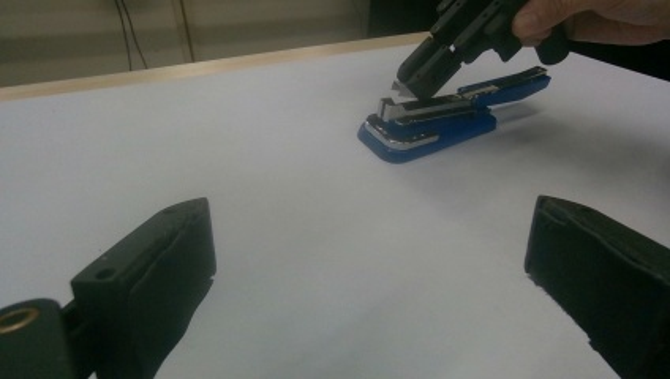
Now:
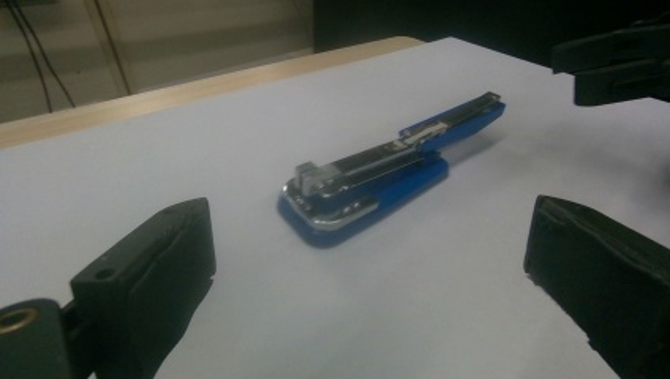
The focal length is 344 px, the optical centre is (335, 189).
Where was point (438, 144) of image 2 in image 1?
[489, 101]
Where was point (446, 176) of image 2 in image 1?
[494, 128]
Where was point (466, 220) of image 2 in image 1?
[508, 159]
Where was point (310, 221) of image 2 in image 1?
[387, 141]
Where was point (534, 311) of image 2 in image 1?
hidden
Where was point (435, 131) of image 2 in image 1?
[487, 91]
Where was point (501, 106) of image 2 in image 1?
[547, 79]
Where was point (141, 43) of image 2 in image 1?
[211, 27]
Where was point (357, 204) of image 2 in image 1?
[423, 135]
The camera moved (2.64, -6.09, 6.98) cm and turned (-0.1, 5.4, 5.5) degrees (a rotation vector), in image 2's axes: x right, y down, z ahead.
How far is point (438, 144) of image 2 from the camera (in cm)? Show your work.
Same point in image 1: (489, 101)
Lens distortion: small
Without the rotation = (489, 101) rotated by (0.1, -5.4, -5.5) degrees = (443, 91)
Shift in y = 91 − 144 = -53 px
Pixels from centre = 91 − 189 = -98 px
Depth = (focal length × move down − pixels from centre × move ahead) ÷ shift = (344 × (-6.09) − (-98) × 6.98) ÷ (-53) = (-2094.96 − (-684.04)) ÷ (-53) = -1410.92 ÷ (-53) = 26.6 cm
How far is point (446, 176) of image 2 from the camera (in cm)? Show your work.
Same point in image 1: (494, 128)
Lens distortion: small
Without the rotation = (494, 128) rotated by (0.1, -5.4, -5.5) degrees = (450, 117)
Shift in y = 117 − 176 = -59 px
Pixels from centre = 117 − 189 = -72 px
Depth = (focal length × move down − pixels from centre × move ahead) ÷ shift = (344 × (-6.09) − (-72) × 6.98) ÷ (-59) = (-2094.96 − (-502.56)) ÷ (-59) = -1592.4 ÷ (-59) = 27.0 cm
